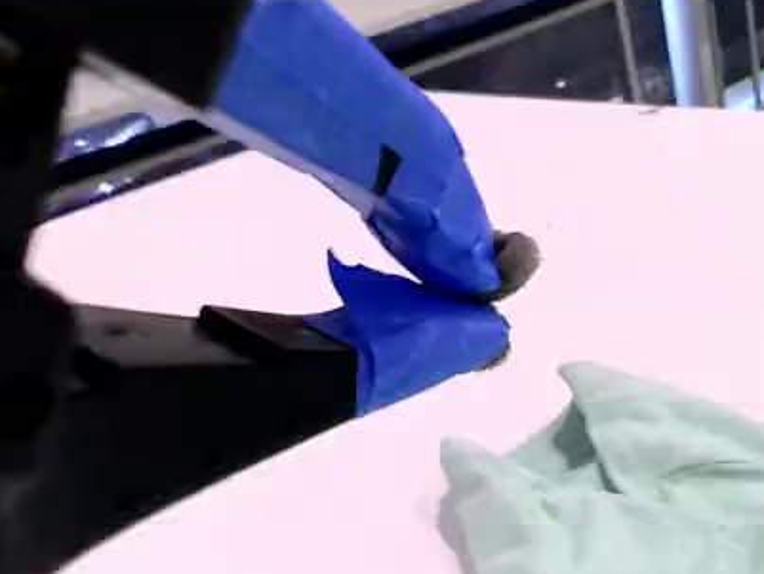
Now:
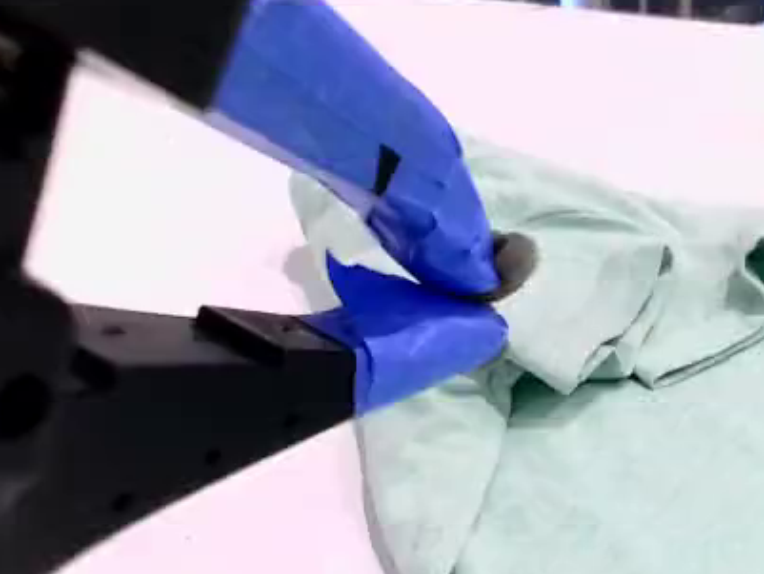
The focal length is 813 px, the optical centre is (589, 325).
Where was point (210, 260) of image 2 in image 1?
[376, 513]
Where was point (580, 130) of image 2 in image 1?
[706, 290]
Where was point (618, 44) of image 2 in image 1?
[733, 154]
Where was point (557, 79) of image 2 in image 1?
[676, 213]
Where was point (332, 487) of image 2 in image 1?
out of view
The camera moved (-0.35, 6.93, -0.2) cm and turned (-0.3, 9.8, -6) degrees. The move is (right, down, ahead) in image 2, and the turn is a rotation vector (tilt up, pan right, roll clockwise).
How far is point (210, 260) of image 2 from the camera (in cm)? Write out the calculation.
In image 1: (376, 513)
Lens distortion: too large to triangulate
Estimated depth ≈ 22.6 cm
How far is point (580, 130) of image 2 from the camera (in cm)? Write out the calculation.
In image 1: (706, 290)
Lens distortion: too large to triangulate
Estimated depth ≈ 32.0 cm
